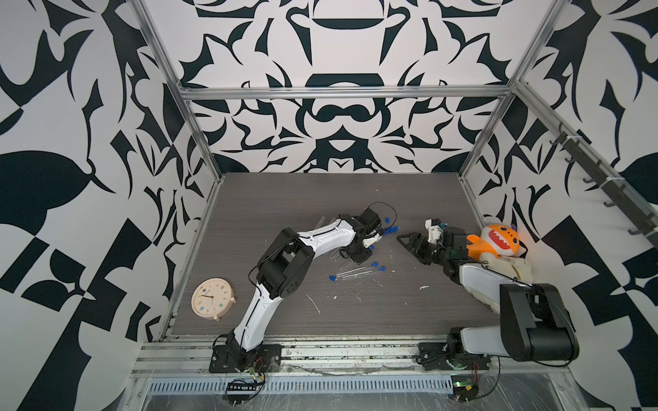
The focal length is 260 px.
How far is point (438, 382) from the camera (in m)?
0.715
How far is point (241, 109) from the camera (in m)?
1.028
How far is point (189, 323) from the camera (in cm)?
82.4
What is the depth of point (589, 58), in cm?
69.8
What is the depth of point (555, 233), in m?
0.795
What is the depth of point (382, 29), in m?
0.821
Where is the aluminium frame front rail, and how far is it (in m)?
(153, 358), 0.763 m
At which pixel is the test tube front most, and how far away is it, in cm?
(382, 269), 93.0 cm
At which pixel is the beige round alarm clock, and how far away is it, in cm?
(213, 298), 83.8 cm
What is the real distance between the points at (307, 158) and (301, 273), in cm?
75.4
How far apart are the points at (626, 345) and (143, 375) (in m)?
1.214
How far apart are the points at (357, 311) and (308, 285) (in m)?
0.185
